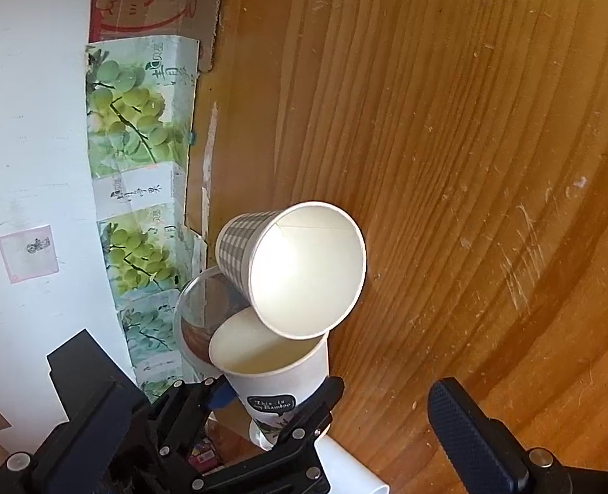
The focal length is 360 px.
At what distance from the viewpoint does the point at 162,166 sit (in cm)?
40.8

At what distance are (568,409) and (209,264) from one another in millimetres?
363

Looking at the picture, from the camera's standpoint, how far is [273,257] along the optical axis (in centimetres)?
17.5

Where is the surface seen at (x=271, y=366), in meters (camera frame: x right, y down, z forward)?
(-0.018, 0.066, 0.193)

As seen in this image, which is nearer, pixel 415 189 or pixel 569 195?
pixel 569 195

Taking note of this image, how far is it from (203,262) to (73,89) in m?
0.25

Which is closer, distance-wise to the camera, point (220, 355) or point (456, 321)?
point (456, 321)

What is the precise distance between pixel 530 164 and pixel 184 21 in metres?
0.34

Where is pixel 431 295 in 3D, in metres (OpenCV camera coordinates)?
(0.064, 0.023, 0.173)

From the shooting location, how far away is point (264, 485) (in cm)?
15.9

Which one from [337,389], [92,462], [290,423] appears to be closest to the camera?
[92,462]

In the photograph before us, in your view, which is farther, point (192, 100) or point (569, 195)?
point (192, 100)

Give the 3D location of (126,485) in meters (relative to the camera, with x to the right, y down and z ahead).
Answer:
(-0.066, 0.089, 0.101)

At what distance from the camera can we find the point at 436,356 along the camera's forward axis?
0.18 m

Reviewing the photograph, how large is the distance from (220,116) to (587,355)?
31.3 centimetres

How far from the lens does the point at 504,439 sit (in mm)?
72

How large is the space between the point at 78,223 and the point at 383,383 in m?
0.37

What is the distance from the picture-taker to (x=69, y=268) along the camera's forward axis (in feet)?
1.29

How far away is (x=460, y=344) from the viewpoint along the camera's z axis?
0.16 metres

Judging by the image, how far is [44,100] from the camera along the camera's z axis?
26.8cm

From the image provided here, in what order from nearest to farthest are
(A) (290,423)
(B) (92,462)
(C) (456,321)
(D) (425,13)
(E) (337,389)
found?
(B) (92,462) → (D) (425,13) → (C) (456,321) → (A) (290,423) → (E) (337,389)

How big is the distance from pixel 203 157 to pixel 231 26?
0.14m

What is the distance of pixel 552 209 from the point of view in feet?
0.38
